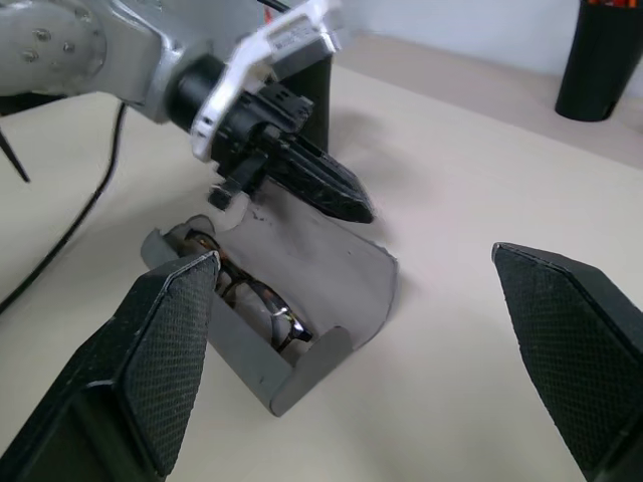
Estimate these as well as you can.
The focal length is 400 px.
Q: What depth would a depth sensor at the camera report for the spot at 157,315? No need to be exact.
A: ~7 cm
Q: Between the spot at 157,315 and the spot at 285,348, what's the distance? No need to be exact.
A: ~15 cm
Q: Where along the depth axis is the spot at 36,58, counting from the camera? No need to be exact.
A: ~20 cm
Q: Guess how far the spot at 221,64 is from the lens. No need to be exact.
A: ~25 cm
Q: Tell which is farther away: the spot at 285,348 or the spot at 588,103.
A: the spot at 588,103
